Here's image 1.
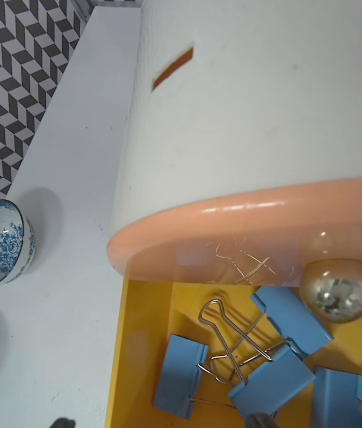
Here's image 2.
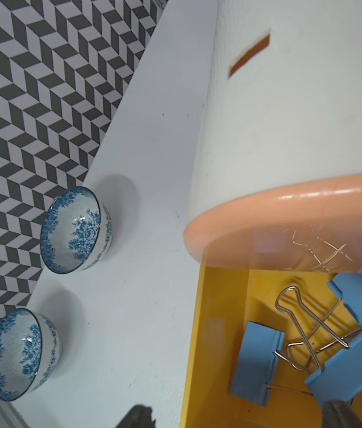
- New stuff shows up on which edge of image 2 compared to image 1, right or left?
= left
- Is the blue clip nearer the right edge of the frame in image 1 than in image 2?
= no
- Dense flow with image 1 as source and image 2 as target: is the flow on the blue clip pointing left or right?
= right
